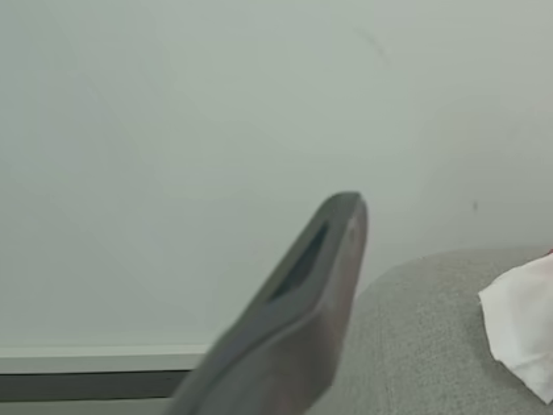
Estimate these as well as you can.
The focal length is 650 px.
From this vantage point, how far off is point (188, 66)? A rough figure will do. 637 mm from the camera.
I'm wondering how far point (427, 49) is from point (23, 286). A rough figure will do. I'd say 469 mm.
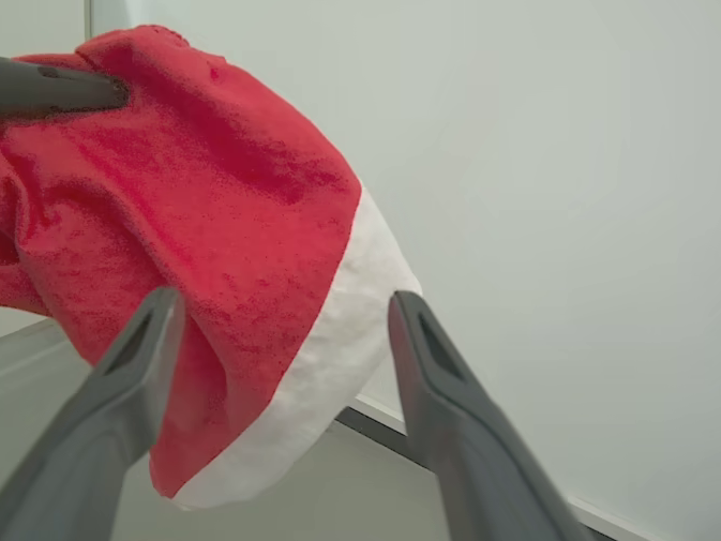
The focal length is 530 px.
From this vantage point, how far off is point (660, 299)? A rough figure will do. 636 mm from the camera.
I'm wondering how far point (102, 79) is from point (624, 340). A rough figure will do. I'd say 658 mm.
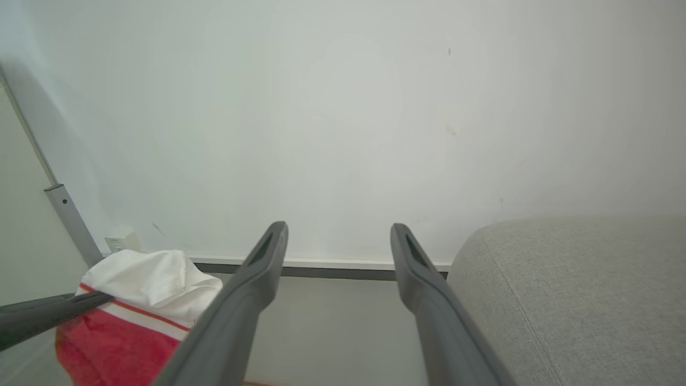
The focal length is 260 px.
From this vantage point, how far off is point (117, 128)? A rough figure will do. 715 mm from the camera.
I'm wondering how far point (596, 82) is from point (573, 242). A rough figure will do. I'd say 391 mm.
